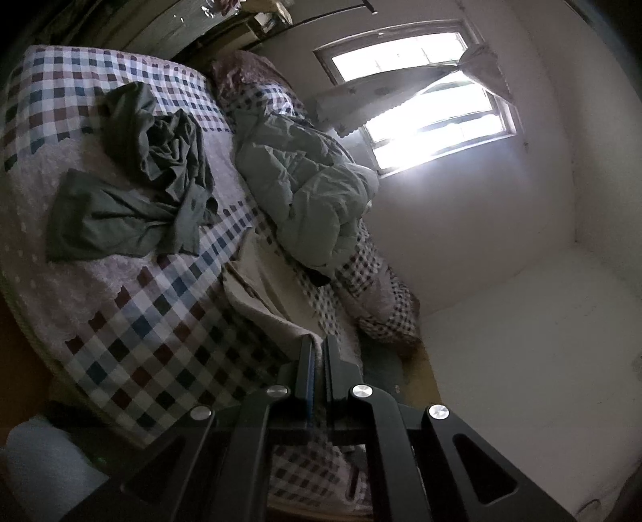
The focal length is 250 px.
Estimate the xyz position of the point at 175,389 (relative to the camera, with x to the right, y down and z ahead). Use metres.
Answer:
(-0.198, 0.156, 0.283)

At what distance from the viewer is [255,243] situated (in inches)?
25.07

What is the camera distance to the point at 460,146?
1.275m

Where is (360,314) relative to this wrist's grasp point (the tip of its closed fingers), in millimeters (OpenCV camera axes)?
(243, 156, 1185)

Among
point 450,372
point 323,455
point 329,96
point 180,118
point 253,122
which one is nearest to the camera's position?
point 180,118

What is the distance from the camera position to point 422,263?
66.39 inches

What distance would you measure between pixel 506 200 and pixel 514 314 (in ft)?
2.805

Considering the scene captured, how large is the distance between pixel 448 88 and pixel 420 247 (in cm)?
119.1

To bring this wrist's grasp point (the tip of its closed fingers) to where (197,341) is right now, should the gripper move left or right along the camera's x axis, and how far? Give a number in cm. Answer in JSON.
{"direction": "left", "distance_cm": 18.1}

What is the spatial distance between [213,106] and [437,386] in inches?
71.01

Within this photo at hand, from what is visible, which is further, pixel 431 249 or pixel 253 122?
pixel 431 249

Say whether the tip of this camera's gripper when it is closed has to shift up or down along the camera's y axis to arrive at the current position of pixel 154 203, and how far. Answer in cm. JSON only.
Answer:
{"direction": "up", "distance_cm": 14.8}

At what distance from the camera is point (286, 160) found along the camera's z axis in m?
0.771

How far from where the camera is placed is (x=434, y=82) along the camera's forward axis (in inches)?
41.38

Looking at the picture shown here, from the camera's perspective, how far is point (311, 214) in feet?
2.460

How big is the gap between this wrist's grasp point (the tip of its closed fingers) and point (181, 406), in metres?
0.288

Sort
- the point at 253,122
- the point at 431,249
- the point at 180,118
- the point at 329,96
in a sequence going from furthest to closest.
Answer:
the point at 431,249, the point at 329,96, the point at 253,122, the point at 180,118

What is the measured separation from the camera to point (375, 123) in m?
1.352

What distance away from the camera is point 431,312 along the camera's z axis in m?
1.900

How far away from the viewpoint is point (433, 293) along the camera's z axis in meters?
1.809

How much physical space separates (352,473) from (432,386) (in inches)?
36.26

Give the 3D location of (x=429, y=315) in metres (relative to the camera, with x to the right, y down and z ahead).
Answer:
(0.937, 0.305, 1.887)

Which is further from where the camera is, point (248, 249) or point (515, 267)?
point (515, 267)

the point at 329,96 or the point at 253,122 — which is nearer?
the point at 253,122

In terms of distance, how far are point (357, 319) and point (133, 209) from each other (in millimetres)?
1244

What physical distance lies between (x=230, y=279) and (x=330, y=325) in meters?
0.620

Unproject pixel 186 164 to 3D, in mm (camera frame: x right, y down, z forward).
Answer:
(-249, -220, 393)
